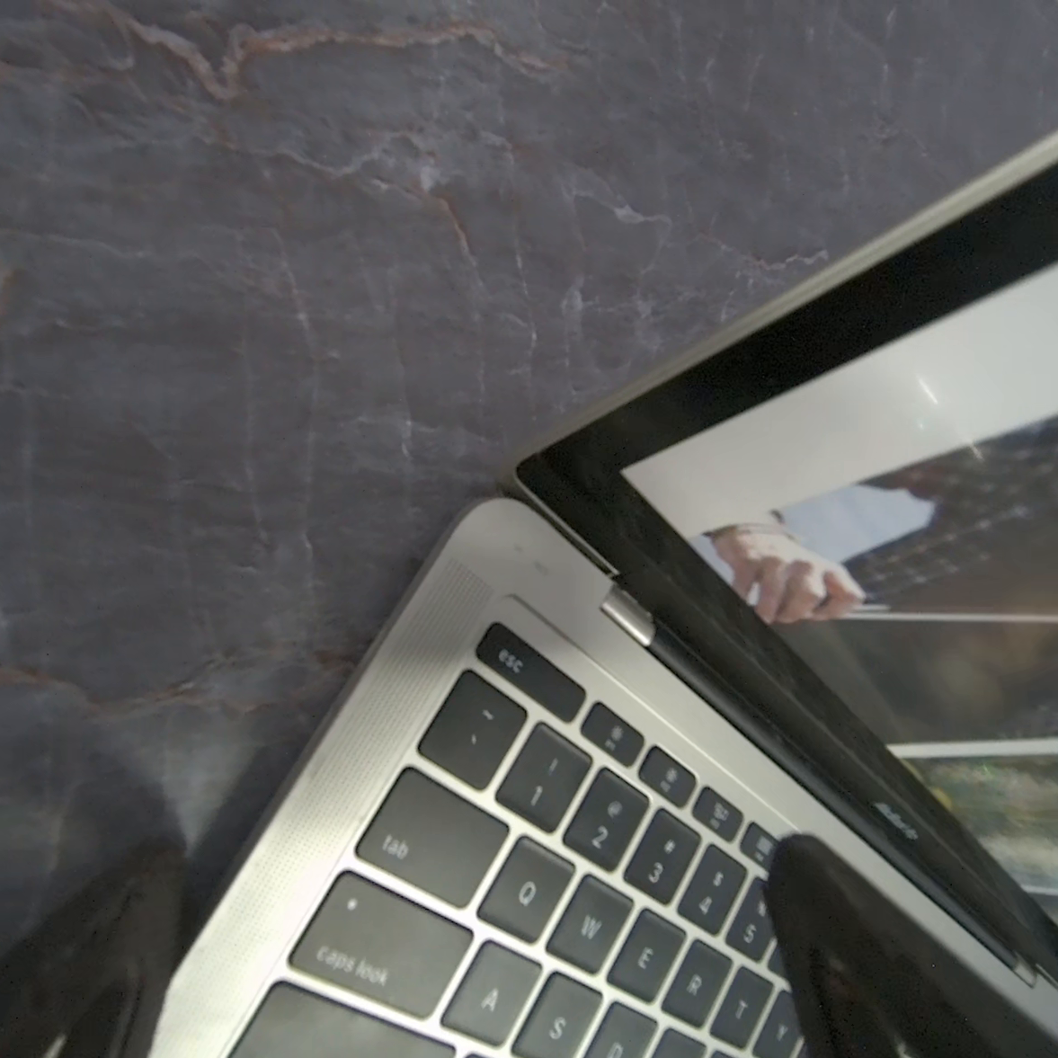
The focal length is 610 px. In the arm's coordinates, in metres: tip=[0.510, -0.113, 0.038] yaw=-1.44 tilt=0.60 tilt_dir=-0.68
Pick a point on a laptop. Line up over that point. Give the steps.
Laptop: at (896, 590)
Where the gripper would land: (426, 827)
Gap right in the picture ≈ 0.067 m
Gap up in the picture ≈ 0.041 m
Picture right, in the arm's axes = (cos(yaw), sin(yaw)) = (cos(-1.44), sin(-1.44)) = (0.130, -0.991)
Picture up, in the arm's axes = (-sin(yaw), cos(yaw)) = (0.991, 0.130)
Move = gap right × picture right + gap up × picture up = 0.067 × (0.130, -0.991) + 0.041 × (0.991, 0.130) = (0.049, -0.061) m
Goal = tip + move = (0.510, -0.113) + (0.049, -0.061) = (0.559, -0.174) m
Distance to move = √(0.049² + (-0.061)²) = 0.078 m
Lined up before the move (within 0.02 m)? 0.078 ≥ 0.02, so no
